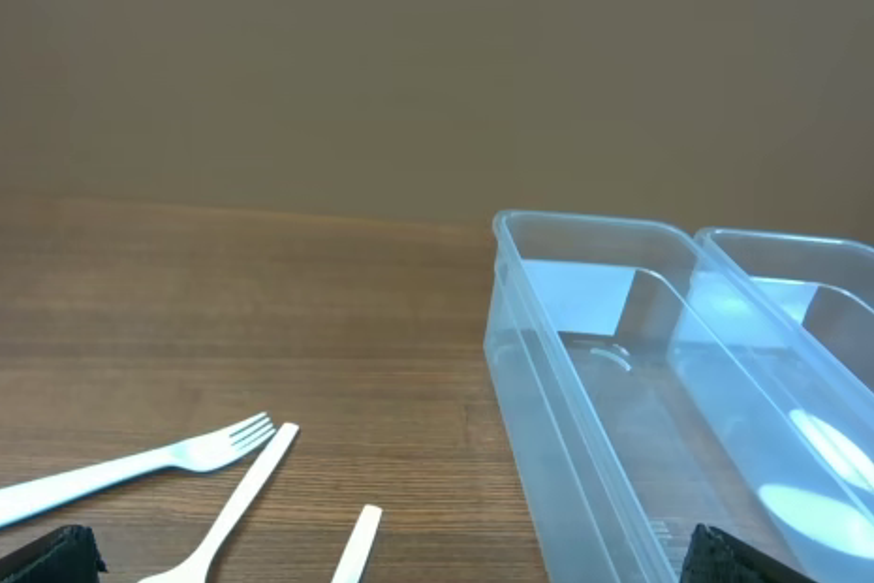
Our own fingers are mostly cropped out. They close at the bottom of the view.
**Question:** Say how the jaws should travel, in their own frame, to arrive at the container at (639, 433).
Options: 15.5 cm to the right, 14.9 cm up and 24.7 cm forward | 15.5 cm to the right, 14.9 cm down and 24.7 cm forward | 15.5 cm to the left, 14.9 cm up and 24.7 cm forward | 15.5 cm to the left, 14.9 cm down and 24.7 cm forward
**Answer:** 15.5 cm to the right, 14.9 cm down and 24.7 cm forward

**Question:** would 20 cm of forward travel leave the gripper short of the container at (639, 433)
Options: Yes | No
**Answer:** Yes

